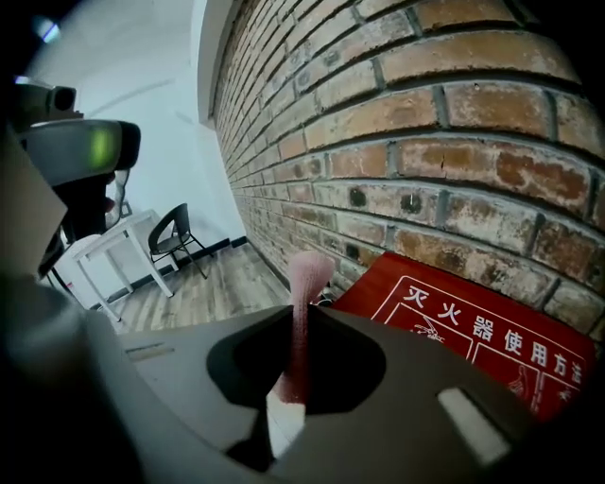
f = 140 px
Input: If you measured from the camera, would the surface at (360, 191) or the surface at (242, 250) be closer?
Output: The surface at (360, 191)
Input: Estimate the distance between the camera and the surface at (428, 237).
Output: About 15.1 cm
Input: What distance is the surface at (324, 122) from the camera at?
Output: About 20.8 cm
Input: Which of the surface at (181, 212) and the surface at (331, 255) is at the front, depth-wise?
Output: The surface at (331, 255)
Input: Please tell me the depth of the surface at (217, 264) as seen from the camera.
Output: About 134.0 cm
